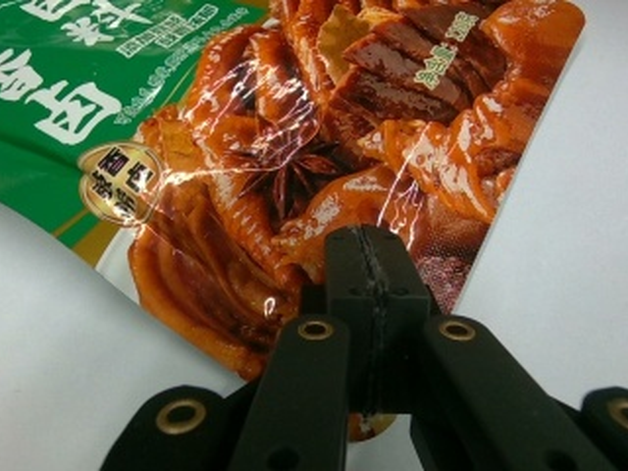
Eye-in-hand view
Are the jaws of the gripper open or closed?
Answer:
The jaws of the gripper are closed together.
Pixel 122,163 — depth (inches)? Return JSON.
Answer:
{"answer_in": 4.8}
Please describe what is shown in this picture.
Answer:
A black robotic gripper is positioned over a green food packet printed with images of glossy braised meat and star anise, lying on a pale surface.
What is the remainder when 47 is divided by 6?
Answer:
Five
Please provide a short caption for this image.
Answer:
Gripper above a printed food packet
